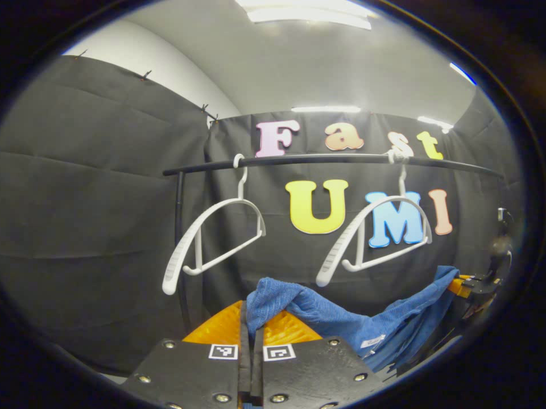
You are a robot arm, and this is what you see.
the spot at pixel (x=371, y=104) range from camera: 207.4 cm
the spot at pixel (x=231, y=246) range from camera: 88.7 cm
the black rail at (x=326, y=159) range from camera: 29.3 cm
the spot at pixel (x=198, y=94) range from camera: 136.9 cm
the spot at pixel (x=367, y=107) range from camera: 218.4 cm
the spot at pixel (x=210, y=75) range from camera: 160.2 cm
